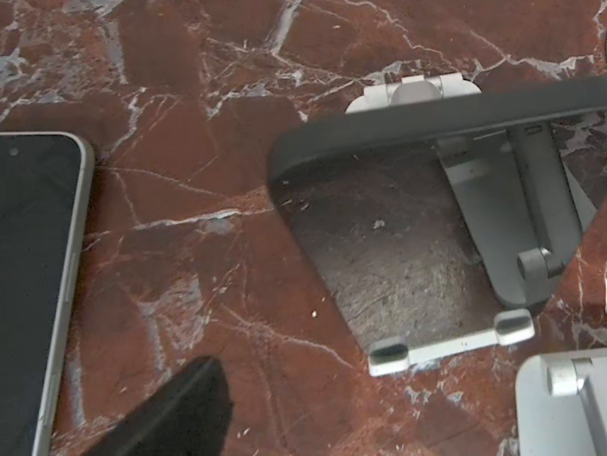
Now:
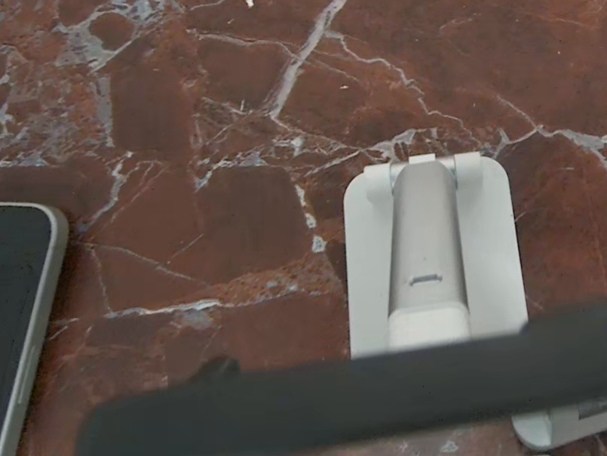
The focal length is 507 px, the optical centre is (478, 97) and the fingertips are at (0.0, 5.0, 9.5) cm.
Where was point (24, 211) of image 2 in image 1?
[53, 138]
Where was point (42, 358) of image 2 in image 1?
[81, 265]
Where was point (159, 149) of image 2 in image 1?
[171, 84]
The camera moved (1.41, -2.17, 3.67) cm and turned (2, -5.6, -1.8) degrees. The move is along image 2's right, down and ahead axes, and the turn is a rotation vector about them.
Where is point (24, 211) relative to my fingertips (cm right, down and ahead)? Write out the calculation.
Same point in image 1: (53, 138)
Lens distortion: small
Corrected for the turn = (53, 138) rotated by (-2, 5.6, 1.8) degrees = (129, 141)
Parallax in x = 129 - 24 = 105 px
Pixels from centre = 129 - 478 = -349 px
Depth = (focal length × move right - pixels from centre × move ahead) / parallax = (507 × 1.41 - (-349) × 3.67) / 105 = (714.87 - (-1280.83)) / 105 = 1995.7 / 105 = 19.0 cm
Right of the camera ≈ -17.1 cm
Down from the camera ≈ 4.0 cm
Offset = (right, down, depth) - fingertips = (-17.1, 4.0, 19.0) - (0.0, 5.0, 9.5) = (-17.1, -1.0, 9.5) cm
Would the fingertips close on that exact spot? no
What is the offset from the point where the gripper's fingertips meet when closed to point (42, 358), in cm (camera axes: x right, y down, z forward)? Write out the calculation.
Same point in image 1: (81, 265)
Lens distortion: small
Corrected for the turn = (81, 265) rotated by (-2, 5.6, 1.8) degrees = (147, 262)
Parallax in x = 147 - 42 = 105 px
Pixels from centre = 147 - 478 = -331 px
Depth = (focal length × move right - pixels from centre × move ahead) / parallax = (507 × 1.41 - (-331) × 3.67) / 105 = (714.87 - (-1214.77)) / 105 = 1929.64 / 105 = 18.4 cm
Right of the camera ≈ -15.9 cm
Down from the camera ≈ 8.9 cm
Offset = (right, down, depth) - fingertips = (-15.9, 8.9, 18.4) - (0.0, 5.0, 9.5) = (-15.9, 3.9, 8.9) cm
Would the fingertips close on that exact spot? no
